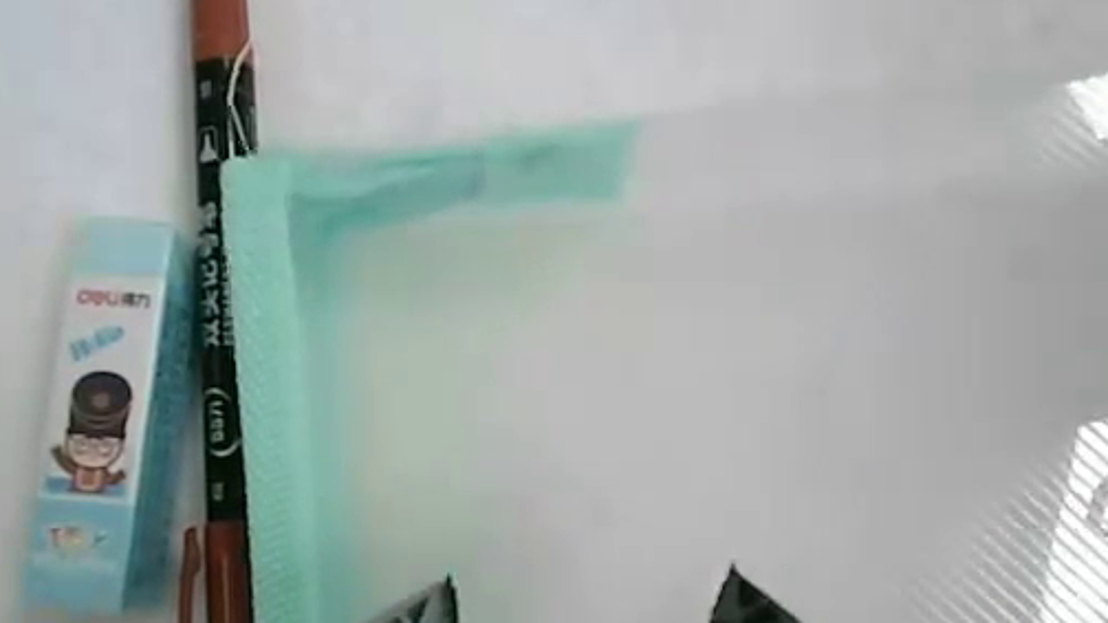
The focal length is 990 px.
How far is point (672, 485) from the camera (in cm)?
16.6
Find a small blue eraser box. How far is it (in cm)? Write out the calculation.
Position in the image: (120, 388)
Edges: (95, 613), (136, 221)
Size in the image = √((136 − 95)² + (613 − 221)²) = 394 px
Real size ≈ 6.3 cm
Depth = focal length × real size ÷ size in the image = 990 × 6.3 ÷ 394 = 15.8 cm
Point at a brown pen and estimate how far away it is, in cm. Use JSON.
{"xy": [221, 53], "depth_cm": 17.1}
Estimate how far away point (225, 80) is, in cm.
17.0
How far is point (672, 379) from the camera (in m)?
0.169
